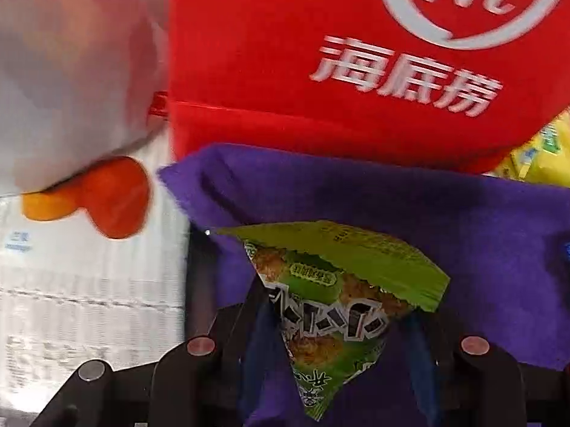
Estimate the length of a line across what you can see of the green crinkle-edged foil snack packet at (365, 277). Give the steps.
True size ≈ 4.2 cm
Edges: (280, 319), (419, 251)
Size in pixels = √((419 - 280)² + (319 - 251)²) = 155 px
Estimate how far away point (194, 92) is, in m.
0.162
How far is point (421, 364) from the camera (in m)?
0.078
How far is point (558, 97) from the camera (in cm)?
18.6
